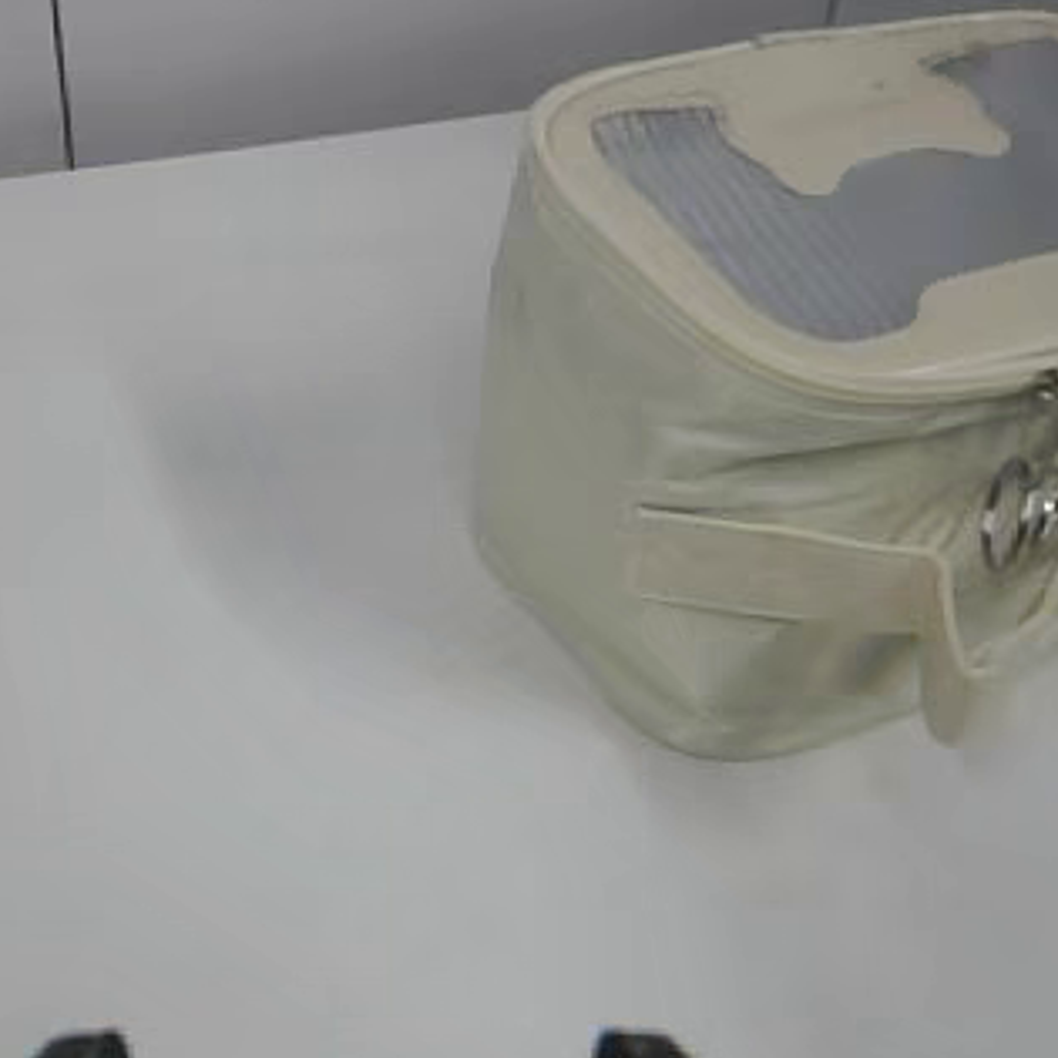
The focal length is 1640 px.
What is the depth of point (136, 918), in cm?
39.9
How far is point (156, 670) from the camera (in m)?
0.455
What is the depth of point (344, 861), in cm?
41.2
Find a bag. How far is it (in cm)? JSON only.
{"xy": [723, 518], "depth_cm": 36.8}
